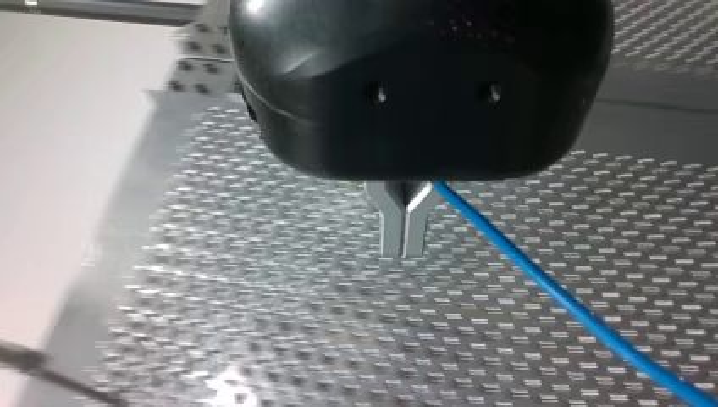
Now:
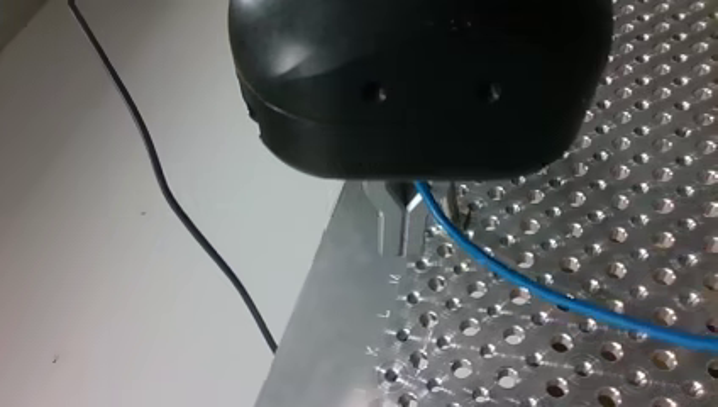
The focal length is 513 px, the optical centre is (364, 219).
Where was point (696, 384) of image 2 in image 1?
out of view
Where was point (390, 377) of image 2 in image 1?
out of view
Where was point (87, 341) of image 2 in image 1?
out of view
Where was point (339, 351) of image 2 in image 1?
out of view
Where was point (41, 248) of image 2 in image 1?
out of view
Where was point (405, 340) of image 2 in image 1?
out of view
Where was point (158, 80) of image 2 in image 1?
out of view
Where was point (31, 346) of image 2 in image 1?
out of view
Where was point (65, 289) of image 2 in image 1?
out of view
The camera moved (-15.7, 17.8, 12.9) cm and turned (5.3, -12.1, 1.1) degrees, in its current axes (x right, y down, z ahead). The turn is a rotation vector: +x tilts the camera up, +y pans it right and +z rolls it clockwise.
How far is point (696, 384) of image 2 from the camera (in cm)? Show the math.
Match in image 1: out of view, so can't triangulate
Estimated depth ≈ 20.6 cm
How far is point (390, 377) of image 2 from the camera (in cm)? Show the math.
Match in image 1: out of view, so can't triangulate
Estimated depth ≈ 23.8 cm
